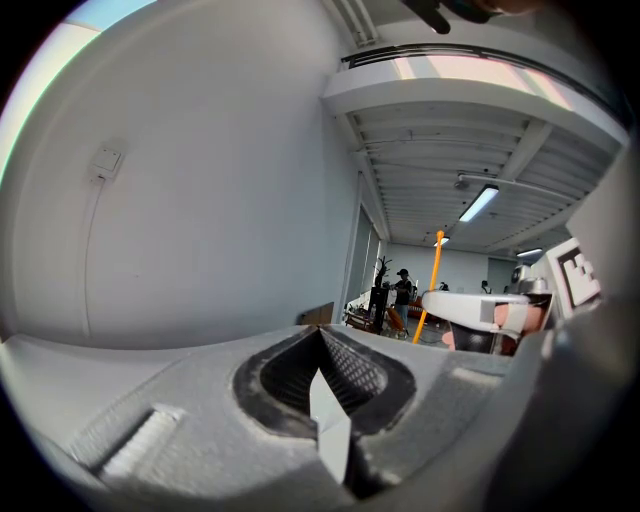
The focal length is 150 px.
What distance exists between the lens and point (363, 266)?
3.33 meters

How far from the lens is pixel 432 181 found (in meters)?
1.85

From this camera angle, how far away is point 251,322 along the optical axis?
0.69 m

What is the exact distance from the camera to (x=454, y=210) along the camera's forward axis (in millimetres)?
2411

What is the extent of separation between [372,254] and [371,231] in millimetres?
681

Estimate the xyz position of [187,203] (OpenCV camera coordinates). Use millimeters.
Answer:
(-447, -174, 396)

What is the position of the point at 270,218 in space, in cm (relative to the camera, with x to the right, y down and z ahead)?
(-25.0, -18.4, 72.4)

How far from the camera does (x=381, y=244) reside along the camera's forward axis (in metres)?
4.70

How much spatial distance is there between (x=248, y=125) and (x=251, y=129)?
0.02 m

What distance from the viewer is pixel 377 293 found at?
301.0cm

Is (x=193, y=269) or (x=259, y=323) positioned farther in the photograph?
(x=259, y=323)

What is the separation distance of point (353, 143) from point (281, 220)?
1.29 m

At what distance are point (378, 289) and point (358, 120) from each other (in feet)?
9.26

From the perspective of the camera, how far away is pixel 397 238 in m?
4.83

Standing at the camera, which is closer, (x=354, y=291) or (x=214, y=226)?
(x=214, y=226)

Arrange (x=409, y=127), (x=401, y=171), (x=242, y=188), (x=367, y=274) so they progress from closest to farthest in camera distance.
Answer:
(x=242, y=188) < (x=409, y=127) < (x=401, y=171) < (x=367, y=274)

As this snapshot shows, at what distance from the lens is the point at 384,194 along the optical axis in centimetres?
261.8

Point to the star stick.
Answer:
(433, 282)
